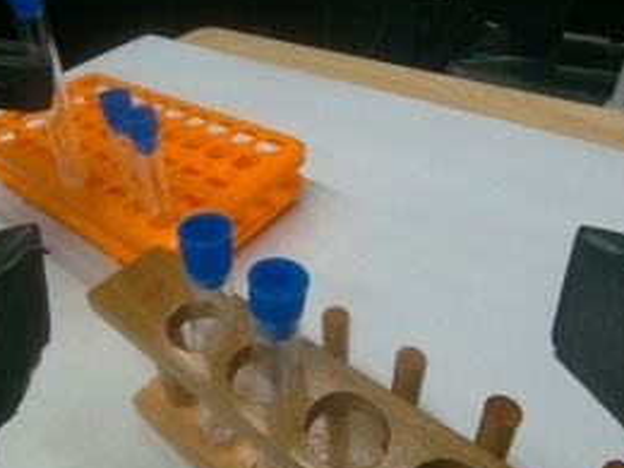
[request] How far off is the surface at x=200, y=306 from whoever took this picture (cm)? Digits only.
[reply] 16.1
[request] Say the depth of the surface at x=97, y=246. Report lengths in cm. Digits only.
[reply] 31.7
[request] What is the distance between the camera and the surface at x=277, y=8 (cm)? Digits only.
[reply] 166.0
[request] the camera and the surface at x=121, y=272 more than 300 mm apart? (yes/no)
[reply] No.
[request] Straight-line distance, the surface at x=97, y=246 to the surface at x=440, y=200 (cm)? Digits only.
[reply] 22.6
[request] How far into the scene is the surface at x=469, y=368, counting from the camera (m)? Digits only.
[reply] 0.261
